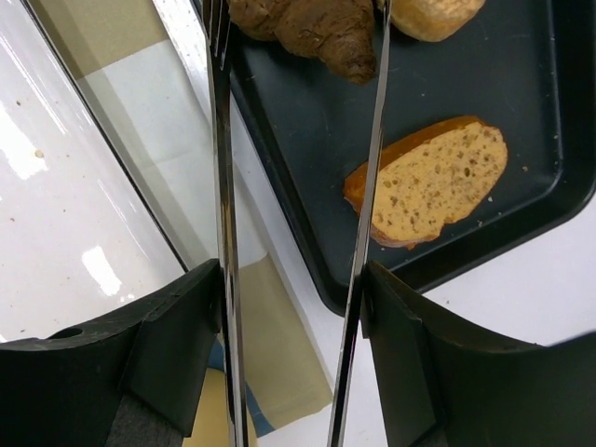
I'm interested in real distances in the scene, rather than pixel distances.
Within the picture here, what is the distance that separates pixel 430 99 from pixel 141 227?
0.671 ft

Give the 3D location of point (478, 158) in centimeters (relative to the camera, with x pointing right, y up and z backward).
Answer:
(11.7, 4.2, -24.7)

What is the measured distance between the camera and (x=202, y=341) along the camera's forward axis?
121 millimetres

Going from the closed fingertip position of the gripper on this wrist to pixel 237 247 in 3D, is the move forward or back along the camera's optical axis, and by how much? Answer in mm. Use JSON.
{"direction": "forward", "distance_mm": 81}

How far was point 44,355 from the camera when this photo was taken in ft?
0.165

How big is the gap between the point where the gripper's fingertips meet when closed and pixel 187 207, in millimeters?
102

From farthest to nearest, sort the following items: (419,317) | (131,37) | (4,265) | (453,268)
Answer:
1. (453,268)
2. (4,265)
3. (131,37)
4. (419,317)

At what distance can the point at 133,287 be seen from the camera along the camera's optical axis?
0.743ft

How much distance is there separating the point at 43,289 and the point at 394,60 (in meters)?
0.258

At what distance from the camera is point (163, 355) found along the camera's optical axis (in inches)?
3.54

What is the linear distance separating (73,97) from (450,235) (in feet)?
0.871

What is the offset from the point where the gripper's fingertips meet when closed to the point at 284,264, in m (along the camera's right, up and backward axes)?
(-0.010, -0.012, -0.113)

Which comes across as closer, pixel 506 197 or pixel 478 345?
pixel 478 345

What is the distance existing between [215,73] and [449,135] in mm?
149

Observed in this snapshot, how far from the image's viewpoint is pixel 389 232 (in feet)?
0.812

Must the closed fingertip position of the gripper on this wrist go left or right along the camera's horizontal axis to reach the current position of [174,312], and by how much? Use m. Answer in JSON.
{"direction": "left", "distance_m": 0.029}

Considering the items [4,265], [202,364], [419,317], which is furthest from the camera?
[4,265]

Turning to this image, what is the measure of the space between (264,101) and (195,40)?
5.0 centimetres

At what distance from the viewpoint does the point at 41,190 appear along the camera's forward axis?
19.9 cm

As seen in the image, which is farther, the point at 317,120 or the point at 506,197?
the point at 506,197

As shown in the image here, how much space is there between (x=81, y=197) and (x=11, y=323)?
0.299 feet

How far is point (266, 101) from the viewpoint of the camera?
222 mm

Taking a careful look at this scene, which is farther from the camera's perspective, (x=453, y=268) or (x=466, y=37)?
(x=453, y=268)

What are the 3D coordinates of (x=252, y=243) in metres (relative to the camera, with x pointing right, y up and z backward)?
(-0.035, -0.015, -0.240)

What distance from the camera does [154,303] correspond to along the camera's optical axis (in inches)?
3.83

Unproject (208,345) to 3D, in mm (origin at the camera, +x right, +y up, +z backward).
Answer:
(-35, -44, -128)

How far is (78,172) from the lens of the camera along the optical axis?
0.200 m
